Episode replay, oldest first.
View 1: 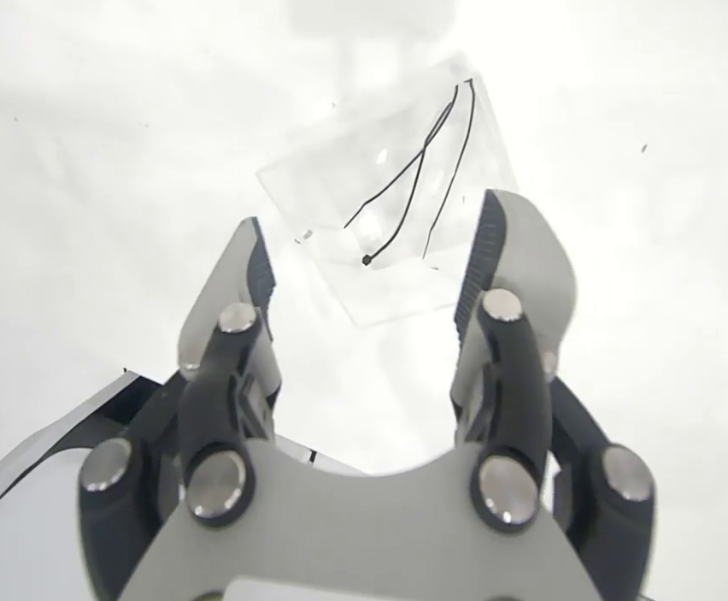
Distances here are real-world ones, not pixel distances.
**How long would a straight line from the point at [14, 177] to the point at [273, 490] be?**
0.257 meters

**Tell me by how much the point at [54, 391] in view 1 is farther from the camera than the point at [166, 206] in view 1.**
1.550 meters

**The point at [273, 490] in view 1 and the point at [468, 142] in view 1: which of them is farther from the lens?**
the point at [468, 142] in view 1

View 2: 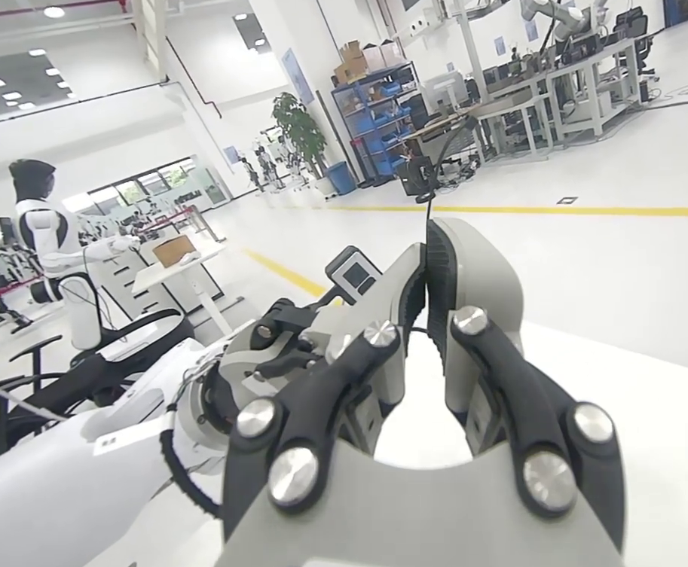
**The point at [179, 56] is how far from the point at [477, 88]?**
6.185 meters

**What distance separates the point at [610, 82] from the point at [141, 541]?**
4.771 meters

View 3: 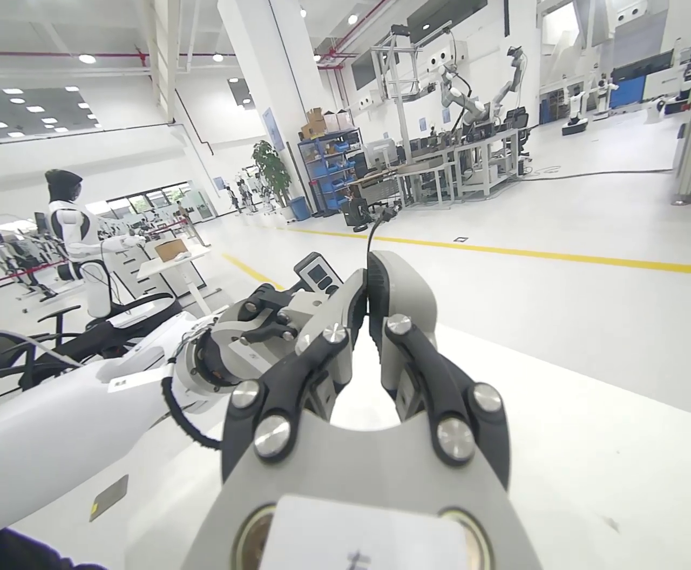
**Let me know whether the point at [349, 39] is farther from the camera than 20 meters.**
no

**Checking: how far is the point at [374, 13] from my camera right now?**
6.971 meters

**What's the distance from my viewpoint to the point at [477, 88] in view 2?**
3.825 meters

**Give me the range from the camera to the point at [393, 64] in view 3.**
3.706 meters

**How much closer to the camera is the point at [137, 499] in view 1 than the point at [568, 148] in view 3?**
5.077 meters

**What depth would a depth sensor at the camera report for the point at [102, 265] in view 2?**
3.300 meters

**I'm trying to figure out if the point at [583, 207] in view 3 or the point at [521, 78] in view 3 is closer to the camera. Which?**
the point at [583, 207] in view 3

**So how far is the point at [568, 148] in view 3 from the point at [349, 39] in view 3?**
6.802 meters

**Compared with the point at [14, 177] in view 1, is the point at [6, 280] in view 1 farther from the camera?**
yes

